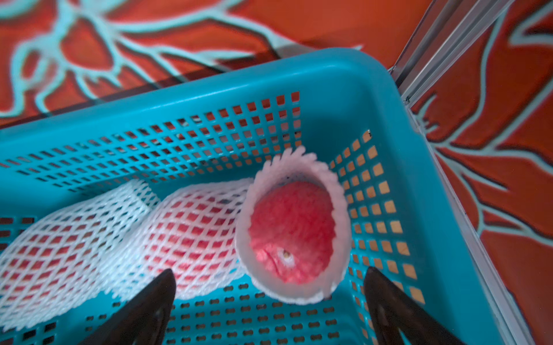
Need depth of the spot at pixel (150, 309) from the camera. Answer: The spot at pixel (150, 309) sits about 3.0 inches away.
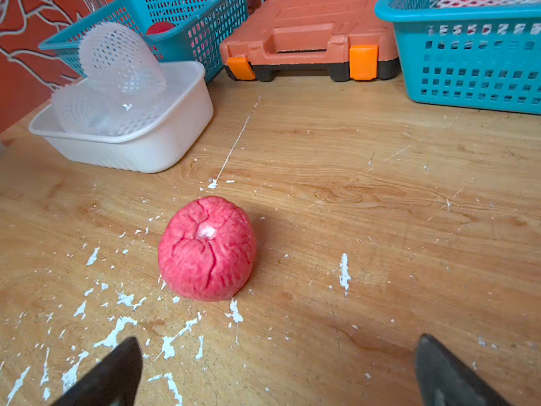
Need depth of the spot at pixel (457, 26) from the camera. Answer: The spot at pixel (457, 26) sits about 9.1 inches away.
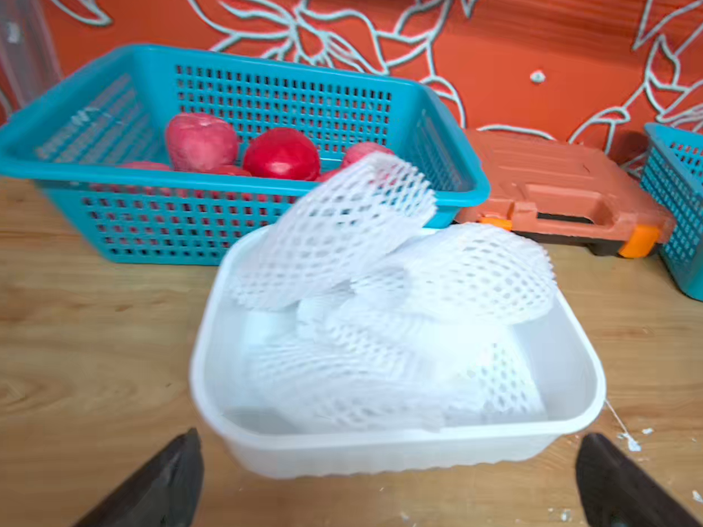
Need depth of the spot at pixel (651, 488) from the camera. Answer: The spot at pixel (651, 488) sits about 2.8 inches away.
